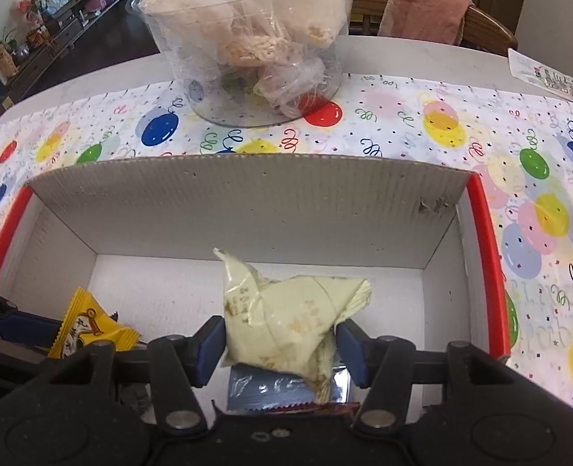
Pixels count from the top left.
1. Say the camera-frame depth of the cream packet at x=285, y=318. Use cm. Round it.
13 cm
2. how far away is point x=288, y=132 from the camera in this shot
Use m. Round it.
0.31 m
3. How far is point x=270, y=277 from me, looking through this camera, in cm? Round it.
24 cm
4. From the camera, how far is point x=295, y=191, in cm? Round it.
17 cm
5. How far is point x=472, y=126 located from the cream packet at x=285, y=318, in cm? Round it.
30 cm
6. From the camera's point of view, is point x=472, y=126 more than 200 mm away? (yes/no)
yes
